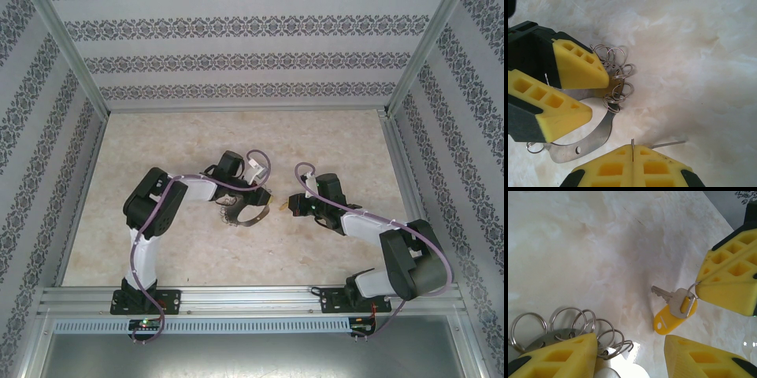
Please tell me the depth of the yellow tag at x=667, y=321 as seen from the camera. In mm, please. Digits only.
136
Can you tell how far the key at x=676, y=301 is from the camera? In mm, please. Digits only.
132
From where this photo was taken, how far away is the spot at x=537, y=351? In mm, please. Digits only.
69
